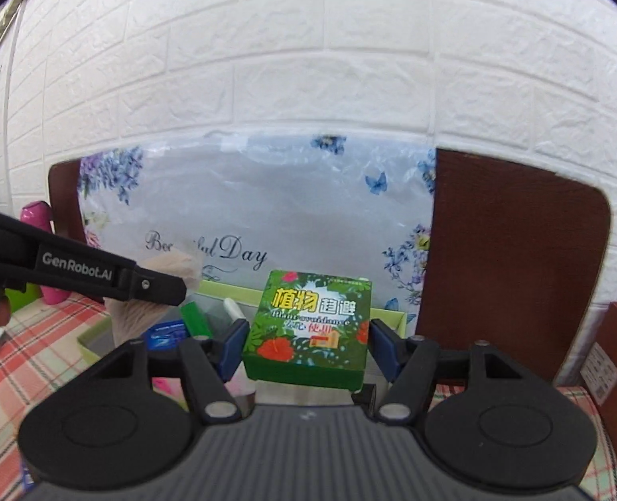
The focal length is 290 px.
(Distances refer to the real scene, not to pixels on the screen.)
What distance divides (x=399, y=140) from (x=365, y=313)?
0.171 m

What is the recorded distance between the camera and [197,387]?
0.209 feet

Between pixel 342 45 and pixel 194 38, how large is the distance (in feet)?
0.573

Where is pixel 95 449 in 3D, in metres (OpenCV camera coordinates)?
(-0.039, 0.037, 0.034)

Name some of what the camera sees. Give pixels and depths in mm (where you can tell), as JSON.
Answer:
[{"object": "green floral carton", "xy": [310, 325], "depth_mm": 130}, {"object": "pink bottle", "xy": [39, 217]}]

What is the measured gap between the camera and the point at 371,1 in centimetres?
20.4

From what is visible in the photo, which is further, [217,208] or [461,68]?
[217,208]

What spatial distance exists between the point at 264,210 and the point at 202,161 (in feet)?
0.284

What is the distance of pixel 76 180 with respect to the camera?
1.174 ft

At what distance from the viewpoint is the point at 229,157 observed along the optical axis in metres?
0.273

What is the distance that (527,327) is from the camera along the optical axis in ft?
0.785

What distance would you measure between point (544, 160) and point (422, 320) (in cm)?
20.3

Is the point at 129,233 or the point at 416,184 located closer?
the point at 416,184

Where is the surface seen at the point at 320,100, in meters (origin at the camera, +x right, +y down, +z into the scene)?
(0.011, -0.141, 0.255)

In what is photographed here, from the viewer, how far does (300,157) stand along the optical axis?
0.836 ft

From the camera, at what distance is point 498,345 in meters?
0.255

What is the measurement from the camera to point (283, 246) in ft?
0.942

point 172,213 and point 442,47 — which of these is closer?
point 442,47
